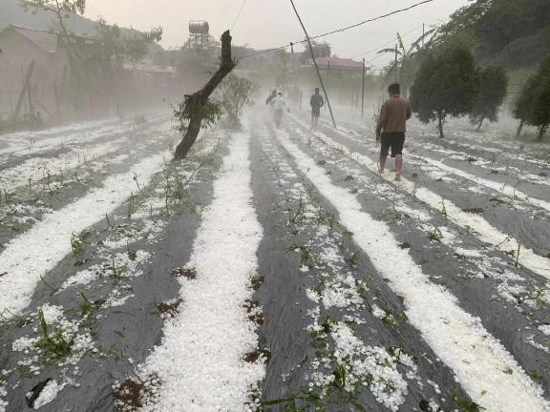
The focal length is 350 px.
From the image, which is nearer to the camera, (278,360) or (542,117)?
(278,360)

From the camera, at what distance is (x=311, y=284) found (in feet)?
11.9

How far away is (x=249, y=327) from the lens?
3.10m

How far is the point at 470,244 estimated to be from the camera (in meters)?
4.65

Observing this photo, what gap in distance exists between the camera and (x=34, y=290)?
3605 millimetres

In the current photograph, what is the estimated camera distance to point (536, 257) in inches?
177

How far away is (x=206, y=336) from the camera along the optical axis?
2927mm

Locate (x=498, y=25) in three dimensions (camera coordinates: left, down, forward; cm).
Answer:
(-2287, -1849, 3594)

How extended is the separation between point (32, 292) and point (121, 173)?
5699mm

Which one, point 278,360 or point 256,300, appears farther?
point 256,300

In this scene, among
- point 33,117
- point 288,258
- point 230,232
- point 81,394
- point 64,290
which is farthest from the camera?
point 33,117

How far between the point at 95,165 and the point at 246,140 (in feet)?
23.4

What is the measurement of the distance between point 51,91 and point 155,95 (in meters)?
15.8

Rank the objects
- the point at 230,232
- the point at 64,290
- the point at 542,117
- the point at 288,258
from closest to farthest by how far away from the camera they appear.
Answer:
the point at 64,290
the point at 288,258
the point at 230,232
the point at 542,117

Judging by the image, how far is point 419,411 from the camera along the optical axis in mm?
2223

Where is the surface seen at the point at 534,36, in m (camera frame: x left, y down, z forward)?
(-23.55, -15.40, 32.00)

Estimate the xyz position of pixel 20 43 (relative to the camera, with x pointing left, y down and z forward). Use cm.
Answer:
(2028, -1297, 2760)

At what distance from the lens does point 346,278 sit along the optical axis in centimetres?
378

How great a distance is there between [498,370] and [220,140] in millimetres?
12850

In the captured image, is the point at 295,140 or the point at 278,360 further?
the point at 295,140

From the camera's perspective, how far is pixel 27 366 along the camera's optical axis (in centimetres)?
247

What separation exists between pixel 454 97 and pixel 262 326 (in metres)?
14.7

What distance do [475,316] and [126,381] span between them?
3.06 meters
